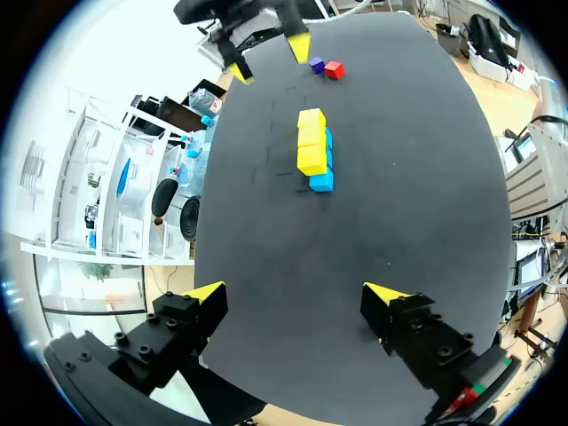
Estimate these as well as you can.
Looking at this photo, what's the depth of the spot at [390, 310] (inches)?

Roughly 2.6 inches

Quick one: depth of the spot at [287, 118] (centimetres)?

Roughly 36.5 centimetres

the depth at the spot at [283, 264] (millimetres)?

Roughly 319 millimetres

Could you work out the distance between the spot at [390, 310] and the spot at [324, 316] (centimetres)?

Roughly 23.7 centimetres

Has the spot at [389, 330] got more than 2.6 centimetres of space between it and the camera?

Yes

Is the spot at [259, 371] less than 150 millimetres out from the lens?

No

